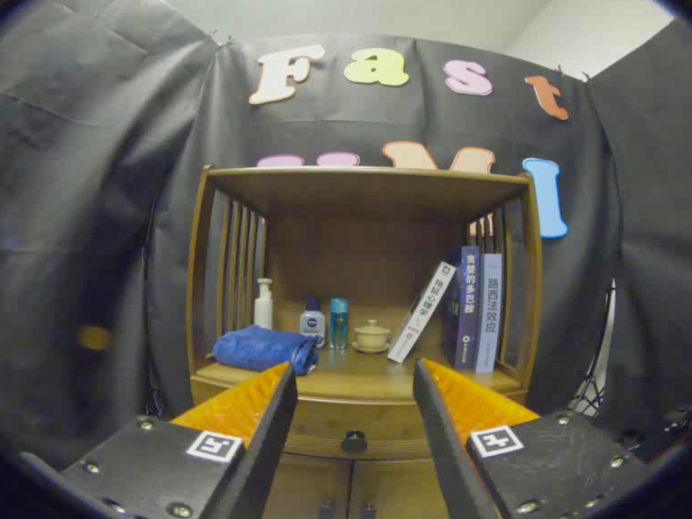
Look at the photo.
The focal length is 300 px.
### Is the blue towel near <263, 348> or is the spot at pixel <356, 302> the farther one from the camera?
the spot at pixel <356, 302>

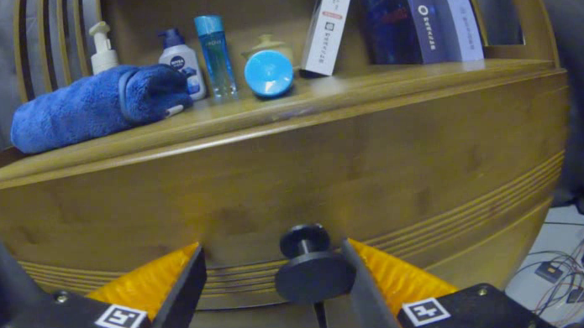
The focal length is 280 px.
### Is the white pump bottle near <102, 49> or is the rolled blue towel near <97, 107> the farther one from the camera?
the white pump bottle

